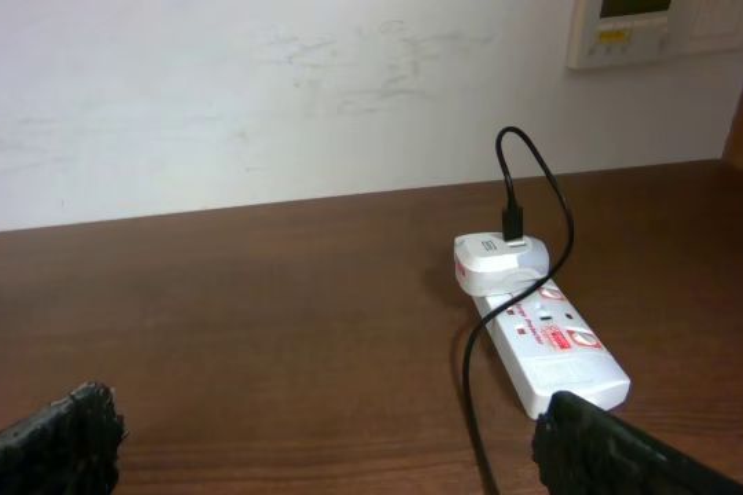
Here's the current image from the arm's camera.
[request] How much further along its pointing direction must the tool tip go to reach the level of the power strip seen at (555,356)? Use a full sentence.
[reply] The gripper's remaining advance to be level with the power strip seen at (555,356) is 0.165 metres.
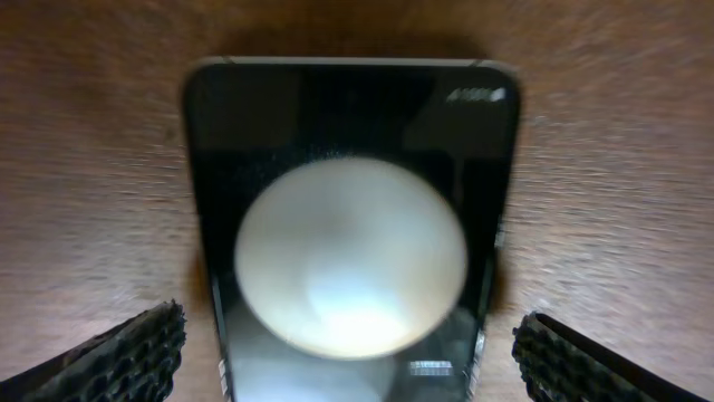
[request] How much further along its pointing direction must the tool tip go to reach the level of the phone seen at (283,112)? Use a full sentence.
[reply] The gripper's remaining advance to be level with the phone seen at (283,112) is 0.010 metres.
